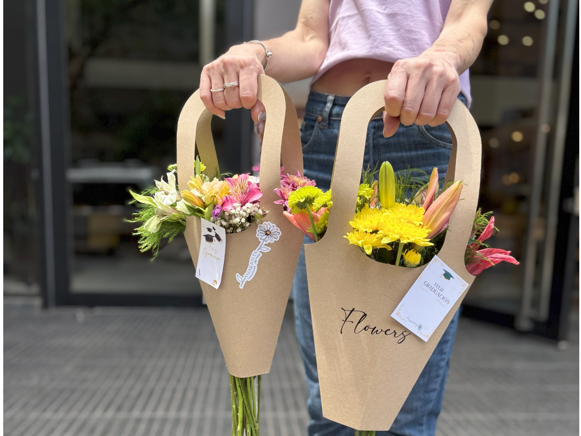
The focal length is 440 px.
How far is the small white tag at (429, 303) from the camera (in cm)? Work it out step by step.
Opposite edges: (452, 269), (407, 328)
True span ≈ 9.8 cm
Span in pixels = sqrt((452 - 407)^2 + (328 - 269)^2) = 74 px
Distance = focal length * true span / span in pixels = 440 * 9.8 / 74 = 58.3 cm
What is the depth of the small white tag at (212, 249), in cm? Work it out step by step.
Opposite edges: (213, 223), (208, 284)
True span ≈ 9.3 cm
Span in pixels = sqrt((213 - 208)^2 + (284 - 223)^2) = 61 px
Distance = focal length * true span / span in pixels = 440 * 9.3 / 61 = 67.1 cm
